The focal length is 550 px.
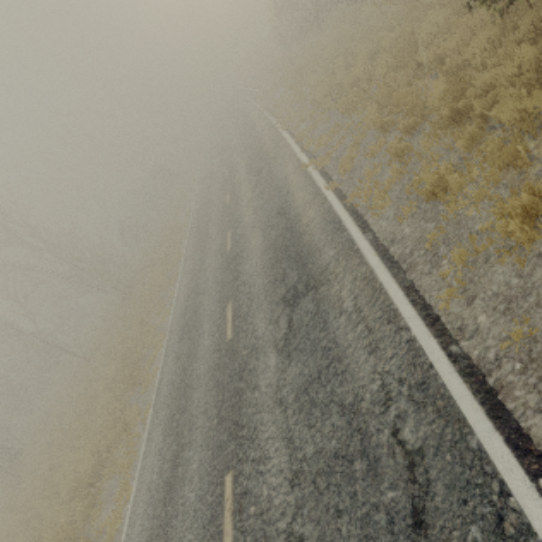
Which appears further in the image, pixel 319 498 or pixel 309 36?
pixel 309 36

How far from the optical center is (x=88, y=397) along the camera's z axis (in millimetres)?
25635

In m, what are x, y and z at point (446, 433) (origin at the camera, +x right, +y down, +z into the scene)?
(1.63, 1.50, 4.90)

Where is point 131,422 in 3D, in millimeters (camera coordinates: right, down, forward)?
(-3749, 4244, 16627)

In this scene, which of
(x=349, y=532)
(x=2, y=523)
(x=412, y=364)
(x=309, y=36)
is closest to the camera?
(x=349, y=532)

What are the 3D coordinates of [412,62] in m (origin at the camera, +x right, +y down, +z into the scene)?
(3.24, -4.76, 12.01)

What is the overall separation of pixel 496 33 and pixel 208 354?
8873 millimetres

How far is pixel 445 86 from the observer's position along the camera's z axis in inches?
348

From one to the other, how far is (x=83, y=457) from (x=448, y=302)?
13593mm

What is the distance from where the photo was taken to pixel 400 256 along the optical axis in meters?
7.93

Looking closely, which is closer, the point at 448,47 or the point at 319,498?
the point at 319,498

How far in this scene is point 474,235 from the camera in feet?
21.2

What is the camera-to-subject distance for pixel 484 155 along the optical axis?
740cm

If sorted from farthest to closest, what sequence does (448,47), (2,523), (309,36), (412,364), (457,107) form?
(309,36)
(2,523)
(448,47)
(457,107)
(412,364)

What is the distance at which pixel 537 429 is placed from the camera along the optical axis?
13.7ft

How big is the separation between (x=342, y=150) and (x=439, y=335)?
9.05 metres

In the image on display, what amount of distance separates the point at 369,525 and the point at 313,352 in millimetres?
3360

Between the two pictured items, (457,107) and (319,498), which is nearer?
(319,498)

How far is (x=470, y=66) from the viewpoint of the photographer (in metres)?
10.0
